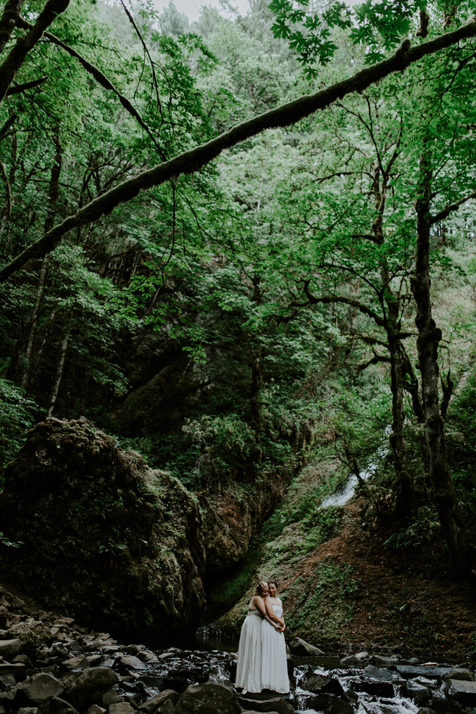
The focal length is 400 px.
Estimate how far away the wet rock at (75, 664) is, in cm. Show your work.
Edges: (60, 667), (88, 661)
Actual size ≈ 37.6 cm
Size in pixels = √((88 − 60)² + (667 − 661)²) = 29 px
Distance from the camera = focal length × actual size ÷ size in pixels = 400 × 37.6 ÷ 29 = 518.6 cm
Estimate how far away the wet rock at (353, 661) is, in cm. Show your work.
Edges: (340, 663), (363, 662)
Actual size ≈ 38.4 cm
Size in pixels = √((363 − 340)² + (663 − 662)²) = 23 px
Distance from the camera = focal length × actual size ÷ size in pixels = 400 × 38.4 ÷ 23 = 667.8 cm
